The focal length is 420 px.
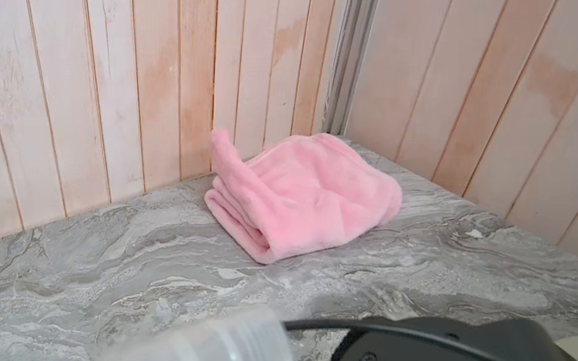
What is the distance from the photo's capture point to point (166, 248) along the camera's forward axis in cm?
53.7

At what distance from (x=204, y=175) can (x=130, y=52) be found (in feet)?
0.741

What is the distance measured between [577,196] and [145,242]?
0.558m

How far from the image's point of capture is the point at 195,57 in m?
0.648

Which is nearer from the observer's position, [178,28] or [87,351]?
[87,351]

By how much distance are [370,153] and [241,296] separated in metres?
0.444

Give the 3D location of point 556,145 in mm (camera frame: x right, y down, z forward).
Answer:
(323, -34, 692)

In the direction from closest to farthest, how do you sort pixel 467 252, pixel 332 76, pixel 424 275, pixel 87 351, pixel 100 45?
pixel 87 351, pixel 100 45, pixel 424 275, pixel 467 252, pixel 332 76

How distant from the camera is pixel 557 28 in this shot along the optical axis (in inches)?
26.41

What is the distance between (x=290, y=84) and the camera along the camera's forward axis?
807 millimetres

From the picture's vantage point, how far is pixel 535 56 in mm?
692

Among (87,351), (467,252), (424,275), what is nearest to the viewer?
(87,351)

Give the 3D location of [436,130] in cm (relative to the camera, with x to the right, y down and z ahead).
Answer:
(21.5, -6.7, 79.8)

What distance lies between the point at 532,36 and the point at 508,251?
0.258m

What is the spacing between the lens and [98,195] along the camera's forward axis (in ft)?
1.983

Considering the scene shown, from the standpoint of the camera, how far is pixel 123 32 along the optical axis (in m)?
0.555

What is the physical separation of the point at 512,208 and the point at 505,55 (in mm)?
198

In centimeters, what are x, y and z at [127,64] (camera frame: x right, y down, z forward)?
(-22.3, -15.2, 57.2)

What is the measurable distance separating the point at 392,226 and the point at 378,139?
0.240 meters

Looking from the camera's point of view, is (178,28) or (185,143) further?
(185,143)

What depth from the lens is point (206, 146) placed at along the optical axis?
0.723 metres

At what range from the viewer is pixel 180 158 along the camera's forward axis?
0.692 m
